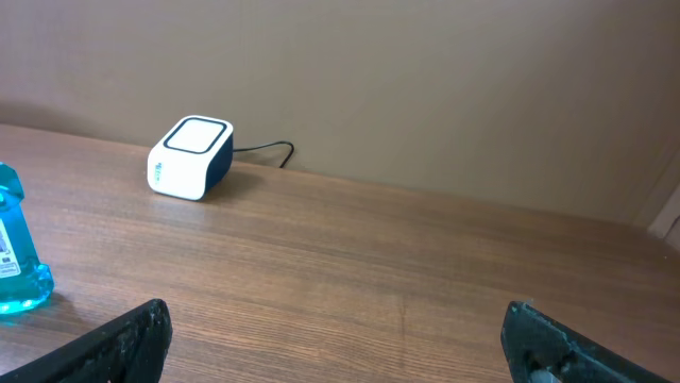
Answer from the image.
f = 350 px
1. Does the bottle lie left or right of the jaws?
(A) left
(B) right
(A) left
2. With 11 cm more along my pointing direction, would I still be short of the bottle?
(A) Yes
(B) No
(A) Yes
